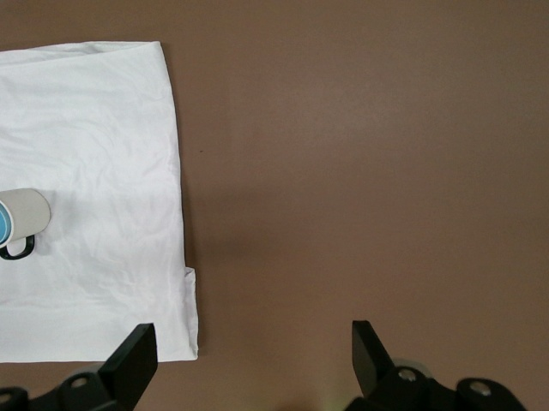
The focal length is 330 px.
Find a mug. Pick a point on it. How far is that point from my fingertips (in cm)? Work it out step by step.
Where the fingertips would meet: at (254, 327), depth ≈ 16.4 cm
Mug: at (26, 214), depth ≈ 56.5 cm
Ahead = object depth - fingertip depth = 56.5 - 16.4 = 40.1 cm
Right of the fingertips ≈ -41.9 cm
Down from the fingertips ≈ -4.7 cm
Distance = √(ahead² + right² + down²) = √(40.1² + (-41.9)² + (-4.7)²) = 58.2 cm
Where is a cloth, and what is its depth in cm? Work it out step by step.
Location: (88, 133)
Edge pixels: (97, 42), (99, 360)
Size in pixels = √((99 - 97)² + (360 - 42)²) = 318 px
Physical size ≈ 60.4 cm
Depth = focal length · physical size / size in pixels = 330 · 60.4 / 318 = 62.7 cm
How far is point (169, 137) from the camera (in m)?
0.592
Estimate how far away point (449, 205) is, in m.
0.606
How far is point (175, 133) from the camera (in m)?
0.591
